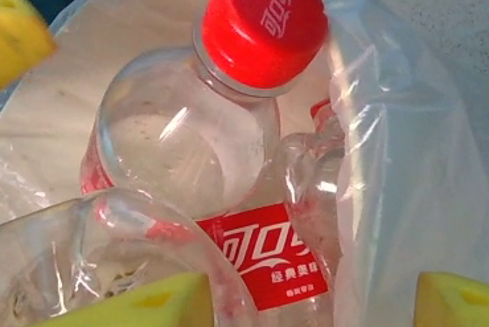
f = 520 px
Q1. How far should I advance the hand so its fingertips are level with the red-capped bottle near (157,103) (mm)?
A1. 76 mm

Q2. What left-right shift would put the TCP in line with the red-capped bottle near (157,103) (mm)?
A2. Left: 47 mm

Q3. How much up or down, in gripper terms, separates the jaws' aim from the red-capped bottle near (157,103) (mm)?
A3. Up: 2 mm

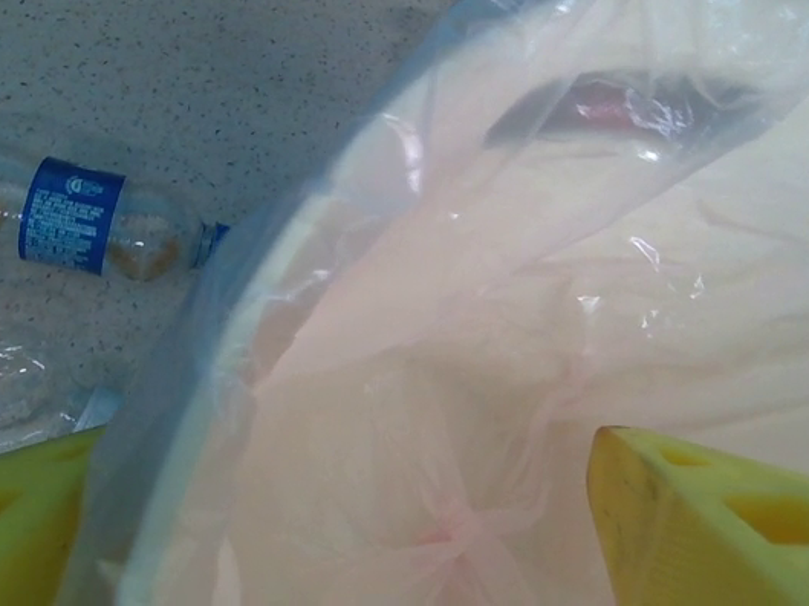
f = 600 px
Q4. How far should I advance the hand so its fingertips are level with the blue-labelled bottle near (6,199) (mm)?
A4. 199 mm

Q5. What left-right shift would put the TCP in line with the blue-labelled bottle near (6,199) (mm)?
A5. Left: 181 mm

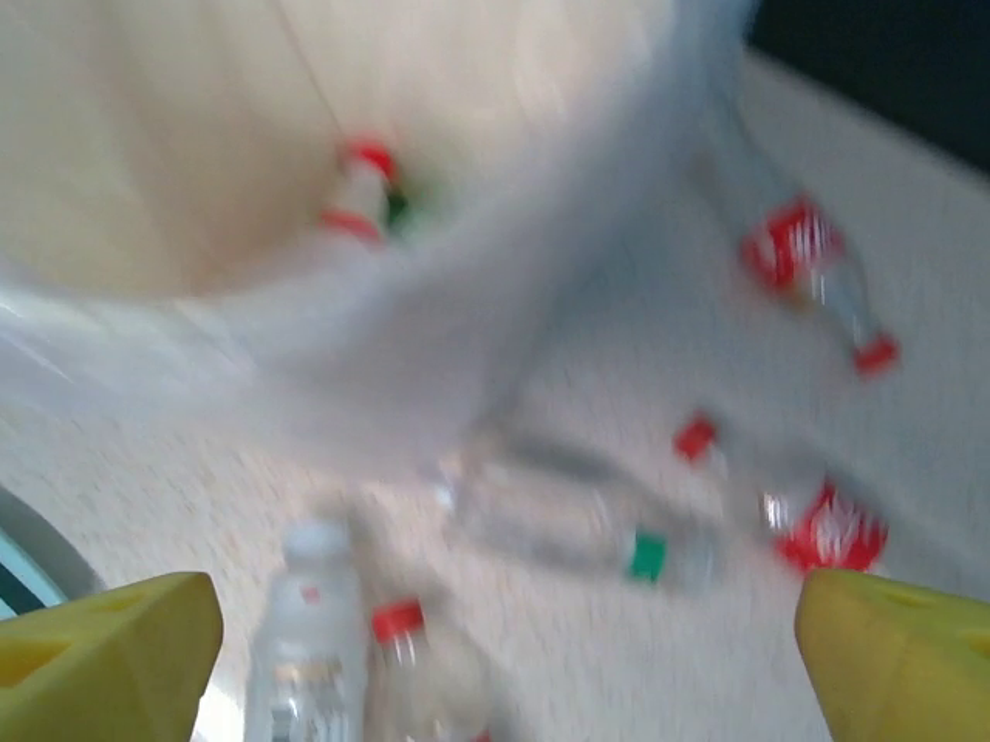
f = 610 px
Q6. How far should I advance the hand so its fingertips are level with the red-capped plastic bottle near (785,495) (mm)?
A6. 253 mm

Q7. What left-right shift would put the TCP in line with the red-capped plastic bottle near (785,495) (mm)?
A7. Right: 186 mm

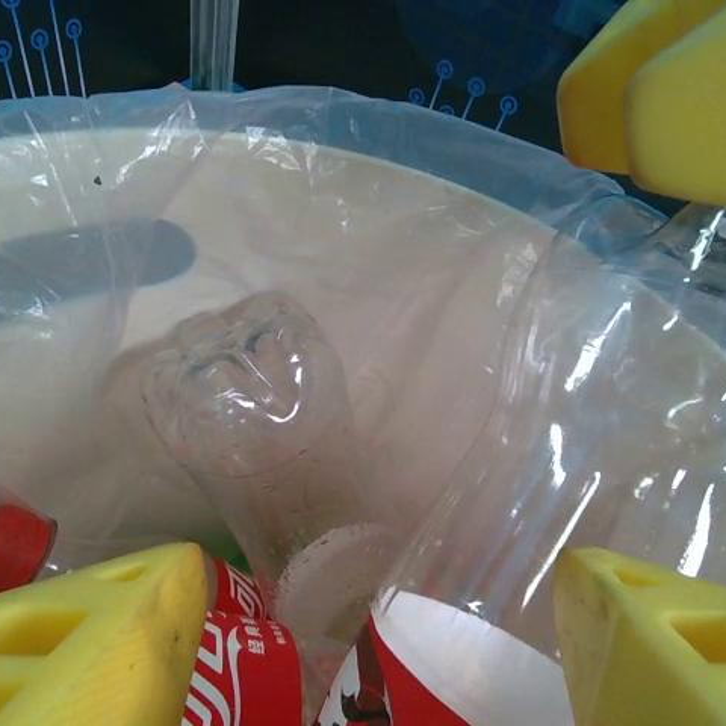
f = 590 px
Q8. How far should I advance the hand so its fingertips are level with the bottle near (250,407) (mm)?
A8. 81 mm

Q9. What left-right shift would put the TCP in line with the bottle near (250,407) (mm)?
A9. Left: 38 mm

